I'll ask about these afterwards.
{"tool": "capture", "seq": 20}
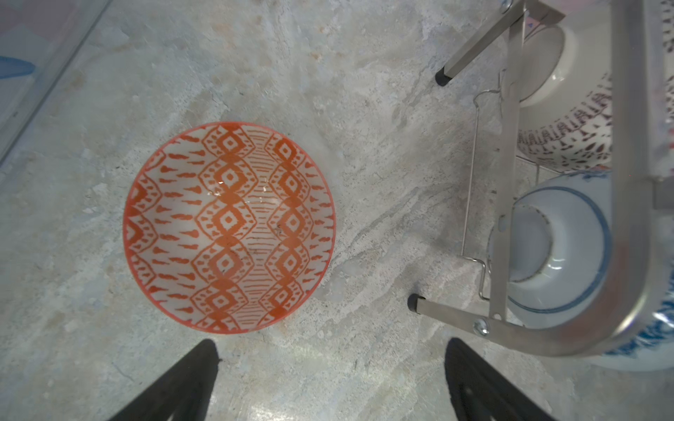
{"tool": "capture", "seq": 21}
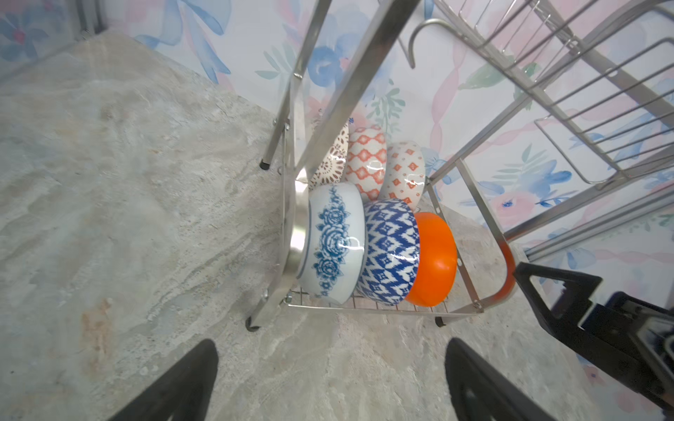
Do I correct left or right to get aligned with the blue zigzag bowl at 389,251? right
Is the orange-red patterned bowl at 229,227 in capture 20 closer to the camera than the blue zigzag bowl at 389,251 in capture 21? yes
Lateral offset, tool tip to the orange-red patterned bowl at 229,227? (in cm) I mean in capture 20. left: 7.7 centimeters
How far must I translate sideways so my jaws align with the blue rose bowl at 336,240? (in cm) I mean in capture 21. right: 0.5 centimeters
